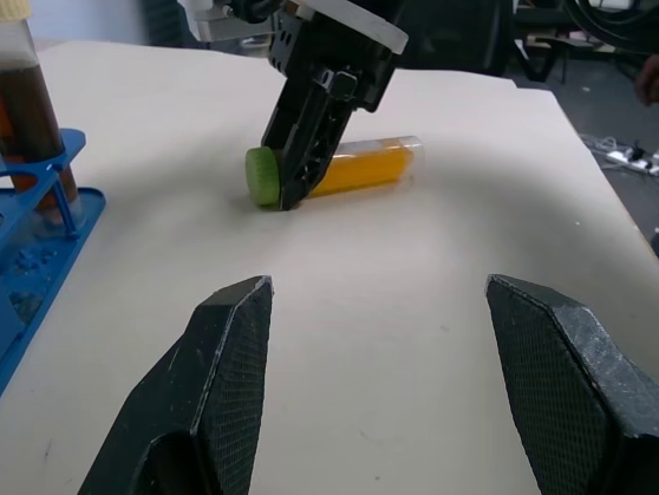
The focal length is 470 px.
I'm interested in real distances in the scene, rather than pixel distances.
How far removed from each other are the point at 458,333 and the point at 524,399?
0.114 m

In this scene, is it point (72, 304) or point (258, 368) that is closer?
point (258, 368)

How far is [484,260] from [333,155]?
110 mm

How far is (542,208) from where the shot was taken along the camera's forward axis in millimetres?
290

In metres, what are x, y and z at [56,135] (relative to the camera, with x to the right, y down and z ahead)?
(-0.135, -0.056, 0.228)

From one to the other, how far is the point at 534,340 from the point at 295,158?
193 mm

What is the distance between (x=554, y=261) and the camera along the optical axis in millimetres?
244

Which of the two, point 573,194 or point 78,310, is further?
point 573,194

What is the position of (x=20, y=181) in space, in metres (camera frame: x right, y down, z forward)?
(-0.145, -0.031, 0.216)

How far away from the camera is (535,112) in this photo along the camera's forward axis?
0.454 meters

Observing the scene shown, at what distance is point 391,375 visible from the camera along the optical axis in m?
0.176

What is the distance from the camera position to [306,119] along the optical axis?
24.4 centimetres

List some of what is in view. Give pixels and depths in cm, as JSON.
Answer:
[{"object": "green cap", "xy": [262, 178], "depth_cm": 26.1}]

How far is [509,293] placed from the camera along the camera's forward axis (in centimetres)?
8.9

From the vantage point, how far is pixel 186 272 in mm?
228

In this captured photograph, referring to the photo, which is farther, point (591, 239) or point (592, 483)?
point (591, 239)

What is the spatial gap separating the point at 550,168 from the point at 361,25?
0.639ft

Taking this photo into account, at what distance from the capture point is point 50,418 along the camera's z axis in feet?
0.522
